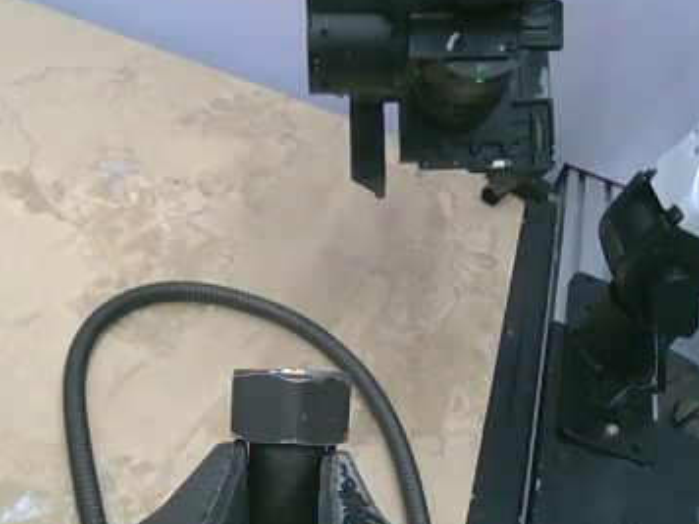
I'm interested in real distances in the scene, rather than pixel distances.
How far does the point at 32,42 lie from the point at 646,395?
0.657 meters

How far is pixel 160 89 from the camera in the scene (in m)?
0.764

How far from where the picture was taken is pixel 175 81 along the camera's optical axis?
78.3cm

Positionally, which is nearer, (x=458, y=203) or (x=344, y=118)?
(x=458, y=203)

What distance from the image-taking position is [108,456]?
434 millimetres

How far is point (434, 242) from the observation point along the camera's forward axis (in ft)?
2.253

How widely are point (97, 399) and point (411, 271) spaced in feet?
0.938

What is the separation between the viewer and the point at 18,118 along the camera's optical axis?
0.668 meters

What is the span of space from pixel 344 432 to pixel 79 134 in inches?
23.69

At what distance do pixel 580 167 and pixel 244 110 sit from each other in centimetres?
36.2

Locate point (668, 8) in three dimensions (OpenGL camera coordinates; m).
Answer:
(0.292, 0.230, -0.734)

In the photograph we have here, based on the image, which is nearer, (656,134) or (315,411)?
(315,411)

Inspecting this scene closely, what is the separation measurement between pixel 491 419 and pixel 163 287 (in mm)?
251

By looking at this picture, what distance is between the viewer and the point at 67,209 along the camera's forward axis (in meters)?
0.592

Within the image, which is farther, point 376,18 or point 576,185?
point 576,185

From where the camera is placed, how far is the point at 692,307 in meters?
0.514

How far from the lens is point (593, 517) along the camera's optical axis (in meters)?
0.488

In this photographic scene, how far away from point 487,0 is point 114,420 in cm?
31.4

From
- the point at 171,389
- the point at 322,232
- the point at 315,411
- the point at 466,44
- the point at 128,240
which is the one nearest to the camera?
the point at 315,411

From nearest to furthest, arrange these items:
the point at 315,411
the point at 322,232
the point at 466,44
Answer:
the point at 315,411, the point at 466,44, the point at 322,232

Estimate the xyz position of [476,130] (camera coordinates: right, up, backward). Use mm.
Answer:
(81, 84, -508)

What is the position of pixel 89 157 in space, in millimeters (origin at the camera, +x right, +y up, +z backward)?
(-220, 87, -649)

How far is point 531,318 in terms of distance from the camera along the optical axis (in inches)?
25.16
